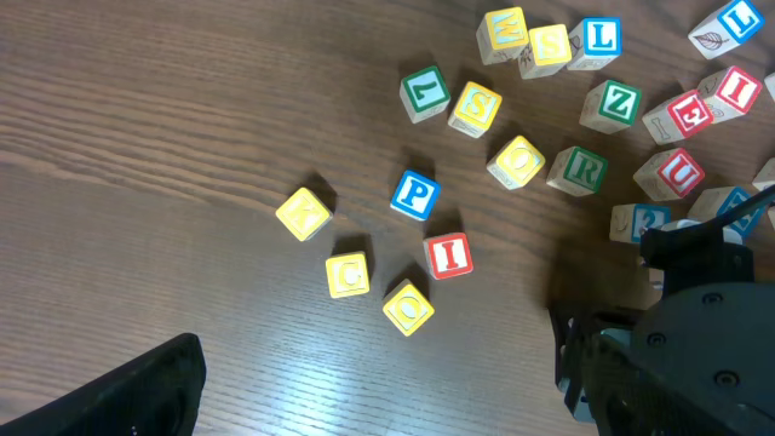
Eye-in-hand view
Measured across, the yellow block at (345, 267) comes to 1.1 in.
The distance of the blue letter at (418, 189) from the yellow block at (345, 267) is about 3.2 in.
